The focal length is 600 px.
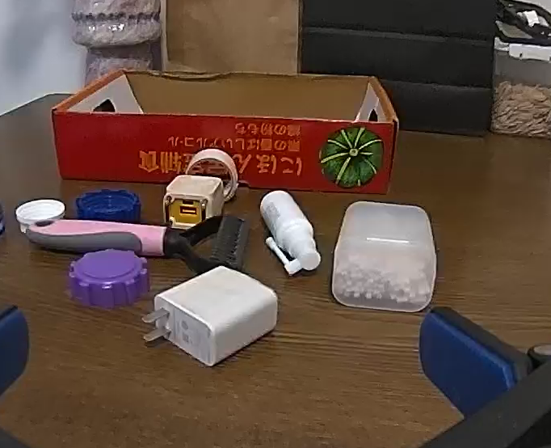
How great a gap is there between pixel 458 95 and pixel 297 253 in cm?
44.4

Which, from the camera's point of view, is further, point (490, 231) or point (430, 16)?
point (430, 16)

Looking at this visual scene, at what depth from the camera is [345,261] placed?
0.381m

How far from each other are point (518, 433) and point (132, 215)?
0.430 m

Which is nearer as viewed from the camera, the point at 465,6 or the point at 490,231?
the point at 490,231

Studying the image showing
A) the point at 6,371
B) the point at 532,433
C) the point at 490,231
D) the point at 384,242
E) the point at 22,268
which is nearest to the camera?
the point at 532,433

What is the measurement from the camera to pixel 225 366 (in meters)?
0.327

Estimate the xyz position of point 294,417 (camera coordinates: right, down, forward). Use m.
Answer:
(0.010, 0.097, 0.290)

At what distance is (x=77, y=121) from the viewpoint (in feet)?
1.804

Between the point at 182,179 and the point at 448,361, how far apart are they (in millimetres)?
393

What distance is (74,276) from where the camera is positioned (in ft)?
1.231

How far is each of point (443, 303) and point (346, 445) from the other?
0.496 ft

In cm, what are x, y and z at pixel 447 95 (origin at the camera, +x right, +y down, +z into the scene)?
(22.9, -16.5, 75.7)

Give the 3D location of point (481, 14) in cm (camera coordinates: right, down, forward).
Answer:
(27.0, -26.3, 70.8)

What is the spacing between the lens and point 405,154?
26.88 inches

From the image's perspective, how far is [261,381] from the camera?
31.5 cm

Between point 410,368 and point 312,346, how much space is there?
0.059 metres

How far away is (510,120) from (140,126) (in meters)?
0.501

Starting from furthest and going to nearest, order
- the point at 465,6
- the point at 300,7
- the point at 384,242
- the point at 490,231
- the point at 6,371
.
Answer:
the point at 300,7 → the point at 465,6 → the point at 490,231 → the point at 384,242 → the point at 6,371

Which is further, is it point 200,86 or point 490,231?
point 200,86

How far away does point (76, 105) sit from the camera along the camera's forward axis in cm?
59.7

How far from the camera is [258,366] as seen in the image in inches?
12.83

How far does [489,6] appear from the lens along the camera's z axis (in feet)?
2.305
